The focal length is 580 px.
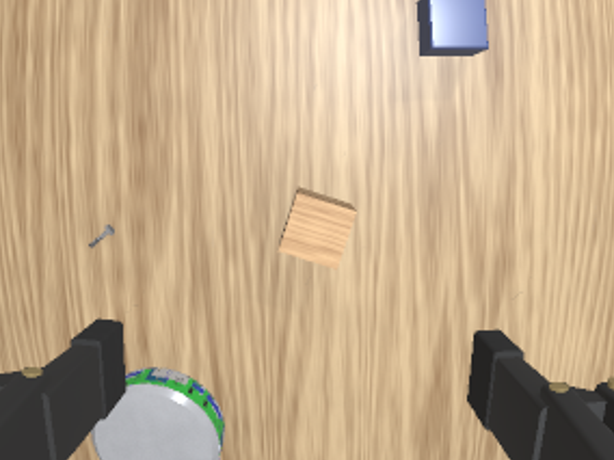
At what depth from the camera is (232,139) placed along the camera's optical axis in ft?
1.135

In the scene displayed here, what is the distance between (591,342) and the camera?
0.372 metres

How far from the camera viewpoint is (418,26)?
1.094 feet

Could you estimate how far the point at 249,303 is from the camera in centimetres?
36.4

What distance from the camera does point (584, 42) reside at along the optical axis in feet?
1.106

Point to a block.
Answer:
(452, 22)

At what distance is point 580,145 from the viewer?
34.9cm

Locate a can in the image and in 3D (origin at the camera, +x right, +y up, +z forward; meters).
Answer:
(161, 433), at (-0.090, -0.128, 0.341)

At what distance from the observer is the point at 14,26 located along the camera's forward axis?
0.332 meters

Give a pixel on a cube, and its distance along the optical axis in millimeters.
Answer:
(316, 227), 321 millimeters
